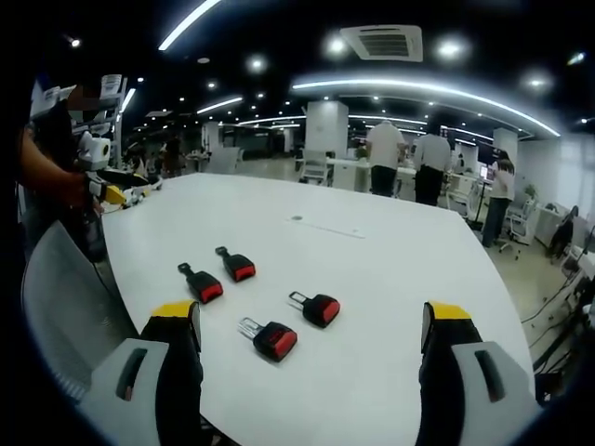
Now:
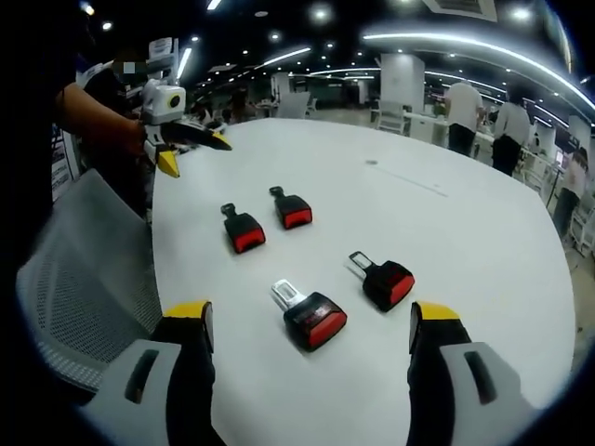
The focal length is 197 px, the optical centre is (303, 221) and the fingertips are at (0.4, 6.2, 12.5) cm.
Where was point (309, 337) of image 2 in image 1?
[275, 350]
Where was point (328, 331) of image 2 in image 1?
[287, 345]
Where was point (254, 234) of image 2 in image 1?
[214, 287]
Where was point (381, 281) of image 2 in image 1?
[315, 308]
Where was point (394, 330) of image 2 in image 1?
[333, 339]
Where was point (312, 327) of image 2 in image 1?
[276, 343]
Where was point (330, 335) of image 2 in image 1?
[289, 348]
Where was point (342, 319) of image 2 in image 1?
[294, 336]
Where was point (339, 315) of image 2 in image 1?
[292, 333]
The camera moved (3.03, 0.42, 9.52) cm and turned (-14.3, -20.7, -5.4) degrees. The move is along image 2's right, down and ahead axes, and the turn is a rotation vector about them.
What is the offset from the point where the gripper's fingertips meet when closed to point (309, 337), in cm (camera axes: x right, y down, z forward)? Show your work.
Same point in image 1: (275, 350)
Lens distortion: too large to triangulate
Depth by eye ≈ 15.5 cm
Right of the camera ≈ 0.6 cm
Down from the camera ≈ 10.5 cm
From the fingertips = (right, down, depth) - fingertips = (0.6, 10.5, 15.5) - (0.4, 6.2, 12.5) = (0.2, 4.3, 3.0) cm
Between the fingers? no
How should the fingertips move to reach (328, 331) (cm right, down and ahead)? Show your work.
Same point in image 1: (287, 345)
Lens distortion: too large to triangulate
Depth by eye ≈ 16.4 cm
Right of the camera ≈ 2.4 cm
Down from the camera ≈ 10.3 cm
From the fingertips = (right, down, depth) - fingertips = (2.4, 10.3, 16.4) - (0.4, 6.2, 12.5) = (2.0, 4.1, 3.9) cm
Between the fingers? no
